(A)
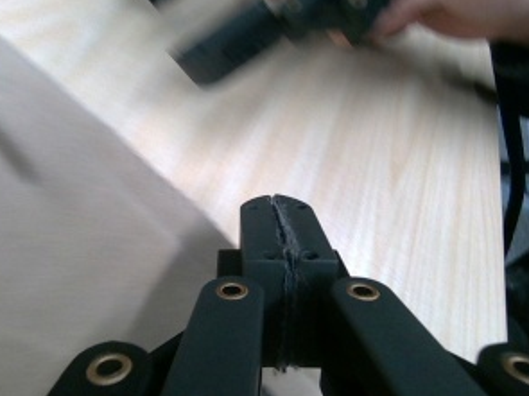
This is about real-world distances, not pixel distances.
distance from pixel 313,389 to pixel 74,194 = 0.108 meters.
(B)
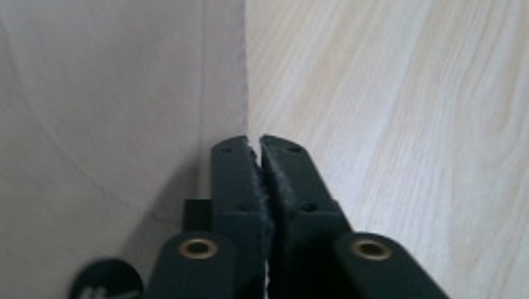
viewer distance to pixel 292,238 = 0.078 meters.
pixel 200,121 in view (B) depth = 0.130 meters.
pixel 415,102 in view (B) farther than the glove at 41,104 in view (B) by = 0.055 meters.
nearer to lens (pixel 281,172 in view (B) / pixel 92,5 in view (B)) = Pixel 281,172 in view (B).
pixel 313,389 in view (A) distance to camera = 0.127 meters.
